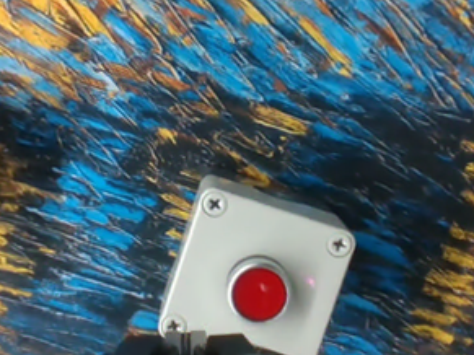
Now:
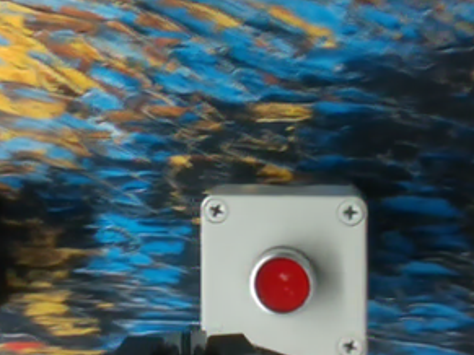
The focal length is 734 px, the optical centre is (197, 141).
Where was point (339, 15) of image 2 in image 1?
[363, 48]
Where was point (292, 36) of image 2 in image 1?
[313, 53]
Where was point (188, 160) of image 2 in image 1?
[174, 136]
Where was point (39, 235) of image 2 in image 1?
[0, 162]
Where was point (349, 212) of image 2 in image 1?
[338, 244]
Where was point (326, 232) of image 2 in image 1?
[312, 256]
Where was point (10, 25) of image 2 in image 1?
out of view
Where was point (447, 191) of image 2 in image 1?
[403, 241]
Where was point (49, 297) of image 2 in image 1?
out of view
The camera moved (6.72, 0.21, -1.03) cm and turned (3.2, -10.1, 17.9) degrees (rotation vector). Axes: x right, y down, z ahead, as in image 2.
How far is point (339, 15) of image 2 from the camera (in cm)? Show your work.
Same point in image 1: (363, 48)
Lens distortion: small
With the camera's turn undone = (363, 48) rotated by (-3.2, 10.1, -17.9) degrees = (469, 16)
Disparity in x = 469 − 339 = 130 px
Pixels from centre = 469 − 197 = 272 px
Depth = (focal length × move right − pixels from centre × move ahead) / disparity = (734 × 6.72 − 272 × (-1.03)) / 130 = (4932.48 − (-280.16)) / 130 = 5212.64 / 130 = 40.1 cm
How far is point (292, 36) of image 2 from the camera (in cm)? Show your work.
Same point in image 1: (313, 53)
Lens distortion: small
With the camera's turn undone = (313, 53) rotated by (-3.2, 10.1, -17.9) degrees = (419, 38)
Disparity in x = 419 − 292 = 127 px
Pixels from centre = 419 − 197 = 222 px
Depth = (focal length × move right − pixels from centre × move ahead) / disparity = (734 × 6.72 − 222 × (-1.03)) / 127 = (4932.48 − (-228.66)) / 127 = 5161.14 / 127 = 40.6 cm
